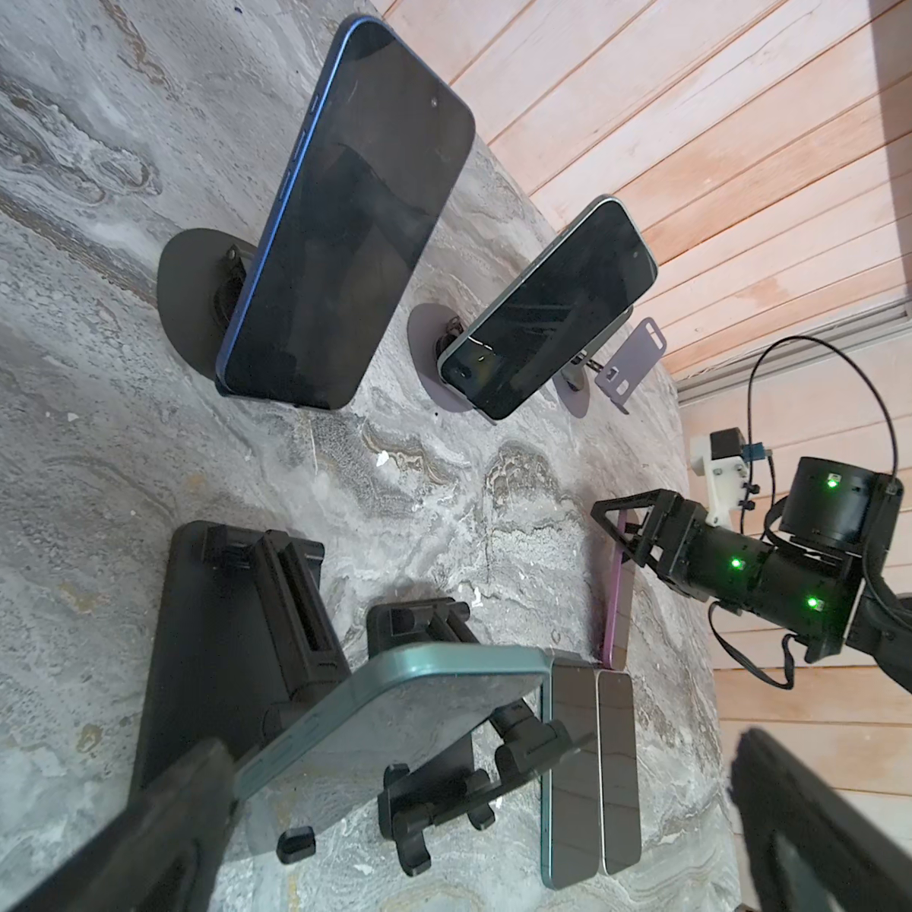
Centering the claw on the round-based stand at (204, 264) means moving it 13.9 centimeters left and 5.7 centimeters up.
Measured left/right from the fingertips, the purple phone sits 13.5 centimeters right.
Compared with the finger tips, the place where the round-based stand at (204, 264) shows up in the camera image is higher.
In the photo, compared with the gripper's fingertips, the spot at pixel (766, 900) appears lower.
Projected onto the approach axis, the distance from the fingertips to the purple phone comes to 34.0 centimeters.
